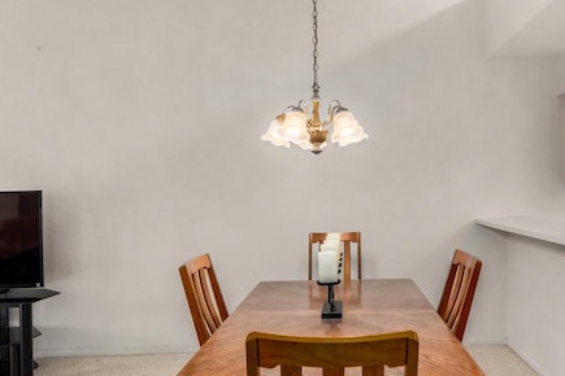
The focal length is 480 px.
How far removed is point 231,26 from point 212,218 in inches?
59.9

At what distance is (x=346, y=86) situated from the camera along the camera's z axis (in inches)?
148

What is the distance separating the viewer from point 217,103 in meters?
3.84

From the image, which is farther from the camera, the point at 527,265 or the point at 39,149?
the point at 39,149

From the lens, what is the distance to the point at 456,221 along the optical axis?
368 cm

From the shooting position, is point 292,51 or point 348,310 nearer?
point 348,310

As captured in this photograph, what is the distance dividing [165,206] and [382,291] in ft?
6.65

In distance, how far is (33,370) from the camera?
3436mm

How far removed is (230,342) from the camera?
1.78m

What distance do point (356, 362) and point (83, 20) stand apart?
373 cm

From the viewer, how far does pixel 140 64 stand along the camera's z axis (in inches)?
153

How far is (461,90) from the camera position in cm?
368

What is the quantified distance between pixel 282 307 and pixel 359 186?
171 centimetres

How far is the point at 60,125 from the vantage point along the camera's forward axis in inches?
155

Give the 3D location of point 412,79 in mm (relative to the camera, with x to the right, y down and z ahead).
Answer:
(1038, -865, 3716)

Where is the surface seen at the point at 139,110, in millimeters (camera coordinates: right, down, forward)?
(-1105, -604, 3884)

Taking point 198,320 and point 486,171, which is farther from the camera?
point 486,171

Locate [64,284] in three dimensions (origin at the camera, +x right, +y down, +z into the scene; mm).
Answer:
(-1701, 764, 3941)

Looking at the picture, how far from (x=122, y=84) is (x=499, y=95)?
298 centimetres

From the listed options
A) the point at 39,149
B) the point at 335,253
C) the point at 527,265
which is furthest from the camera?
the point at 39,149

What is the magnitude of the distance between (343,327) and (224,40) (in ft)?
8.83

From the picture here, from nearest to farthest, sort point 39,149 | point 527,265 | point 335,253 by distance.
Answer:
point 335,253
point 527,265
point 39,149

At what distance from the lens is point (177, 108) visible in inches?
152
